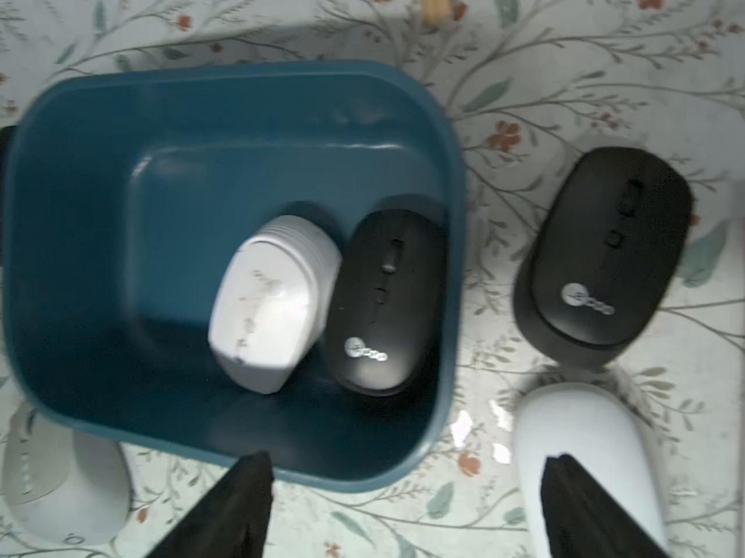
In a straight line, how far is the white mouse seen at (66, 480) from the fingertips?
Distance from the claw tips to the white mouse seen at (66, 480) is estimated at 275 millimetres.

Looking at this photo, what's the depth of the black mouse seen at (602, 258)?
Seen from the camera, the black mouse seen at (602, 258) lies at a depth of 167 millimetres.

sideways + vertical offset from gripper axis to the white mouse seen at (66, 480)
Aligning the claw with the white mouse seen at (66, 480) in the end effector's frame takes 217 millimetres left and 140 millimetres down.

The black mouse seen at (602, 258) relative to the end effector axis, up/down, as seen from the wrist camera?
In the wrist view, the vertical jog that puts the tool tip in line with the black mouse seen at (602, 258) is 11 millimetres up.

